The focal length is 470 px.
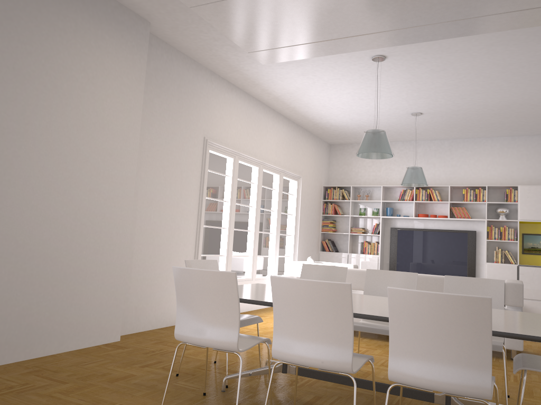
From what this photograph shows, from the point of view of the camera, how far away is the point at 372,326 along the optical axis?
3.89 metres

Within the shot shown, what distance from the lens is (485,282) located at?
399 cm

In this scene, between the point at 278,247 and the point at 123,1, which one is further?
the point at 278,247

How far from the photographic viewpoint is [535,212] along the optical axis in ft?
27.9

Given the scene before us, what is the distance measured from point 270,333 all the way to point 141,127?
2942 mm

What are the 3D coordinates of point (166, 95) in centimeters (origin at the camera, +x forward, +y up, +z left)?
(579, 121, 129)

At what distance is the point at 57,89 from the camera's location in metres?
4.22

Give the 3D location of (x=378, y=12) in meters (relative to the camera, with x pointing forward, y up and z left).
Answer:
(4.40, 1.69, -1.01)

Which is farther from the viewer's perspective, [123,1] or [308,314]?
[123,1]

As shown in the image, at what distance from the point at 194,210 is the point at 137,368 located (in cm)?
270

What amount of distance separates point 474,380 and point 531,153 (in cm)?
811

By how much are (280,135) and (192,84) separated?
267 centimetres

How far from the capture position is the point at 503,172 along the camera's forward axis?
918 cm

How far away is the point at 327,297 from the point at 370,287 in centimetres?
202

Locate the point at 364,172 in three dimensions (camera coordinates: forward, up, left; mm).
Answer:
(10478, 448, -2098)

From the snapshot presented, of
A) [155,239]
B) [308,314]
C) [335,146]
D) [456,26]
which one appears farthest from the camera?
[335,146]

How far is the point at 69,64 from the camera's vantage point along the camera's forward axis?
4.32 meters

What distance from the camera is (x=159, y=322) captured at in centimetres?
570

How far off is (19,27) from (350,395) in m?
3.98

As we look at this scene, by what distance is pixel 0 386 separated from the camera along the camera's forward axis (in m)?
3.26

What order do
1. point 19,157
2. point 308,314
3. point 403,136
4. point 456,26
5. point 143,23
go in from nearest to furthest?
point 308,314 → point 19,157 → point 456,26 → point 143,23 → point 403,136

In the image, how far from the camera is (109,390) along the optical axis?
10.9 ft
